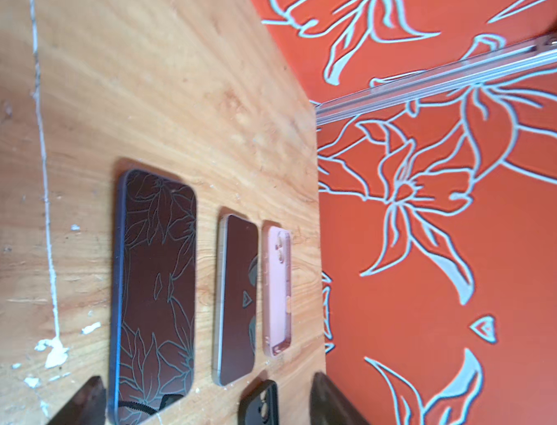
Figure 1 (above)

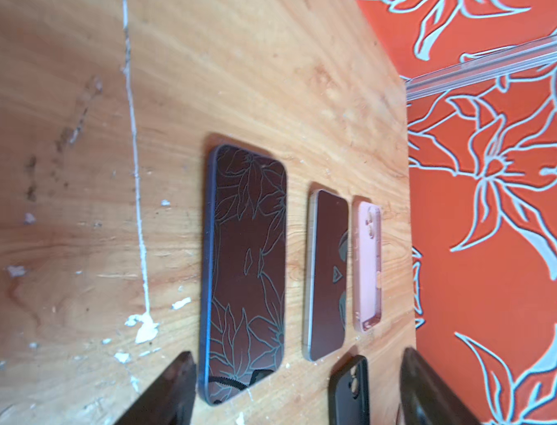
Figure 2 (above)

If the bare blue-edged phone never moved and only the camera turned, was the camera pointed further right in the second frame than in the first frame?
no
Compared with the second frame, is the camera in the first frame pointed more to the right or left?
right
